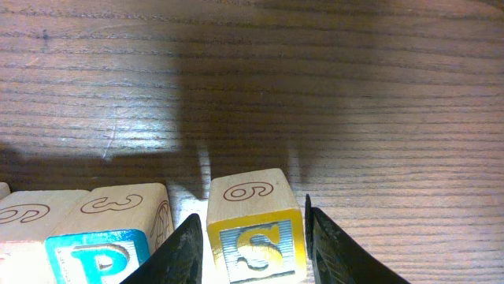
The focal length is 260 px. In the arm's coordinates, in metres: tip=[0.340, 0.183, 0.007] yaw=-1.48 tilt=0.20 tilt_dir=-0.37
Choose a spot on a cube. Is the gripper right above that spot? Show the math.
Cube: pixel (254, 218)
Spot straight below the gripper: (249, 234)
Offset right in the picture ≈ 0.000 m
Offset up in the picture ≈ 0.015 m
Picture right, in the arm's axes = (cos(yaw), sin(yaw)) = (cos(-1.48), sin(-1.48)) = (0.091, -0.996)
Picture up, in the arm's axes = (-sin(yaw), cos(yaw)) = (0.996, 0.091)
Move = offset right * picture right + offset up * picture up = 0.000 * (0.091, -0.996) + 0.015 * (0.996, 0.091) = (0.015, 0.001) m
New position = tip + move = (0.340, 0.183) + (0.015, 0.001) = (0.355, 0.184) m
Distance to move = sqrt(0.015^2 + 0.001^2) = 0.015 m
Lined up (within 0.02 m)? 0.015 < 0.02, so yes
